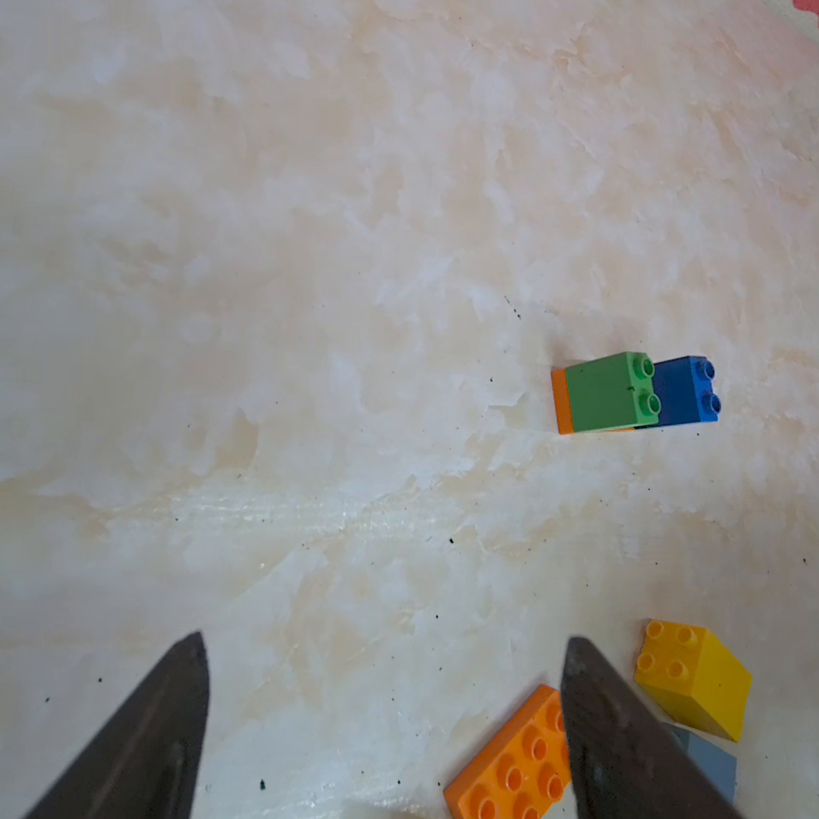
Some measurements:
the green lego brick seen at (611, 398) breadth: 4 cm
camera depth of the orange brick seen at (508, 787): 23 cm
viewer distance to the yellow brick seen at (696, 680): 27 cm
